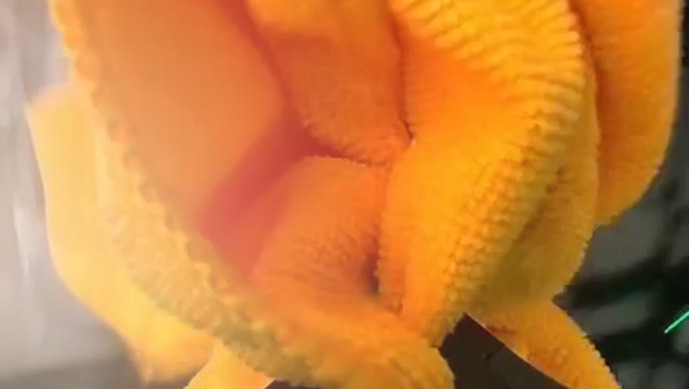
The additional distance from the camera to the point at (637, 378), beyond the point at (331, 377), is 0.383 meters.
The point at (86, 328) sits 0.274 meters from the camera.
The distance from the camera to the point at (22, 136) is 0.251 meters.
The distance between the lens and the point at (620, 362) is 0.451 meters.
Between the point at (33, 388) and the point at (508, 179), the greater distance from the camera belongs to the point at (33, 388).
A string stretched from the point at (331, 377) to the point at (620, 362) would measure 0.479 meters.
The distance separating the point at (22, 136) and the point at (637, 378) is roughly 0.500 meters.
